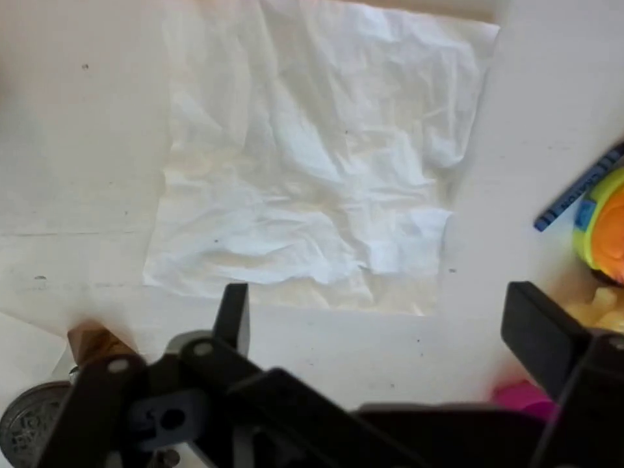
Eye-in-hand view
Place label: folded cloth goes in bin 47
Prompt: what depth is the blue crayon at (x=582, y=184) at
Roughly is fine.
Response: I'd estimate 35 centimeters.

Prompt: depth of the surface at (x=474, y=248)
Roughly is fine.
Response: Somewhere near 36 centimeters.

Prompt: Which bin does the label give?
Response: Bin 47

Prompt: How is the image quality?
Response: The photo is brightly lit but a little soft and low in detail.

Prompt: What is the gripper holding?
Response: Nothing, its jaws are open

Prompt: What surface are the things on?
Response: A white, marked surface

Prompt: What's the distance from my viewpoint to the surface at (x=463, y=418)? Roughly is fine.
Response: It's about 9 centimeters away.

